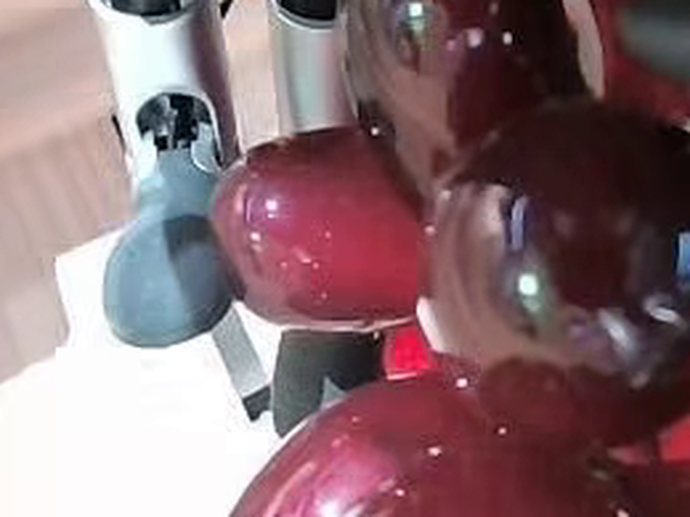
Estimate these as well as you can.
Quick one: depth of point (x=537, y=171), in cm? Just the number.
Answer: 6.7
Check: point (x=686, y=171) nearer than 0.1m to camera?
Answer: Yes.
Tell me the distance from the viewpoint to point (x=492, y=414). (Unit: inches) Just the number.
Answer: 2.8
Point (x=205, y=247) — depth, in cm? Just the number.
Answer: 11.1
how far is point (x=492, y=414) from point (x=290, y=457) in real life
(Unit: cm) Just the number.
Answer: 2.2
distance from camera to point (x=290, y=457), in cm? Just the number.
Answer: 8.2
